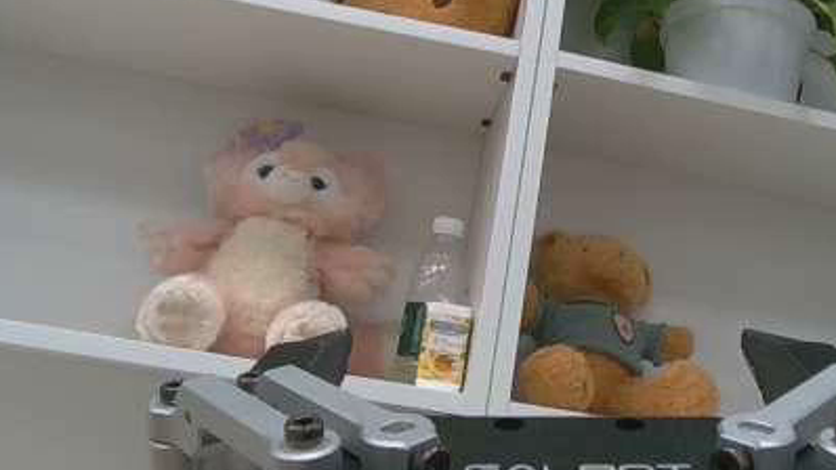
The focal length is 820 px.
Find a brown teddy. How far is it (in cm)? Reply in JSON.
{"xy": [572, 330], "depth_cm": 85.9}
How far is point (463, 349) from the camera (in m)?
0.751
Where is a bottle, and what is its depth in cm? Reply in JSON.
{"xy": [442, 278], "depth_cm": 83.1}
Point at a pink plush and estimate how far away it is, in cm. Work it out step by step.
Position in the image: (263, 278)
Edge pixels: (163, 228), (372, 249)
Span in pixels = √((372 − 163)² + (249 − 228)²) = 210 px
Physical span ≈ 20.6 cm
Distance from the camera = focal length × physical span ÷ span in pixels = 820 × 20.6 ÷ 210 = 80.4 cm
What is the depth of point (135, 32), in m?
0.874
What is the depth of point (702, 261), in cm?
103.5
